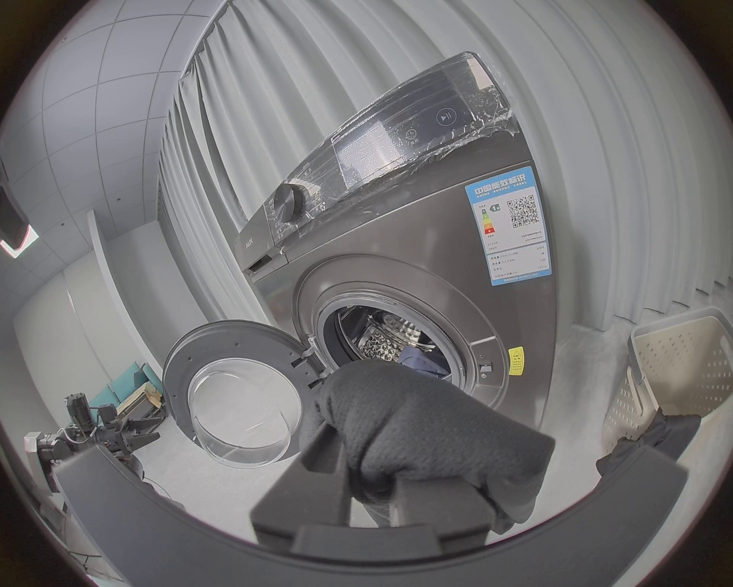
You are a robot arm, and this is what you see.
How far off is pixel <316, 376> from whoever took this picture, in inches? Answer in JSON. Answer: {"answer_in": 18.6}
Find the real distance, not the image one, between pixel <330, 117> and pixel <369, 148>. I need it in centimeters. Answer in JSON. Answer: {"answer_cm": 75.0}
